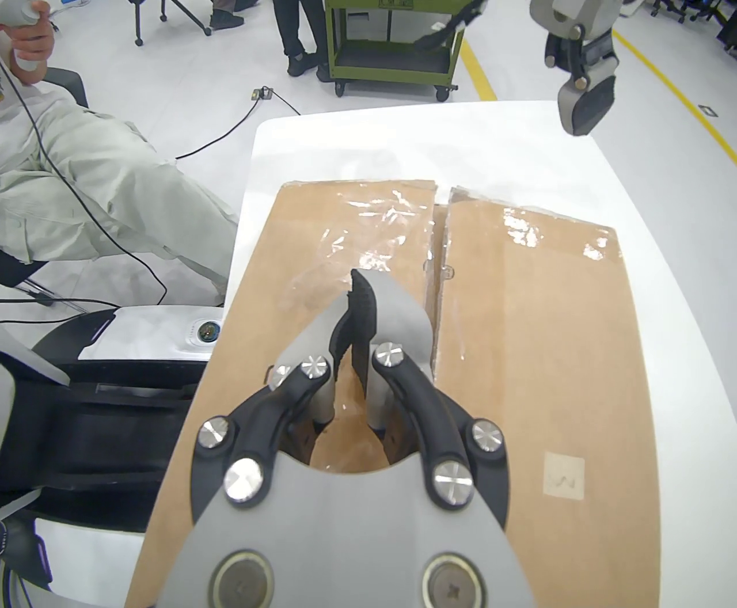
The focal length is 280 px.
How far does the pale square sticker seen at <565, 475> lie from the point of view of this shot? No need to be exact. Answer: I'd say 12 centimeters.
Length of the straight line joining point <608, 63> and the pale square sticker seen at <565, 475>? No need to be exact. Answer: The distance is about 28 centimeters.
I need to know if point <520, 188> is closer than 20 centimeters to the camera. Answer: no
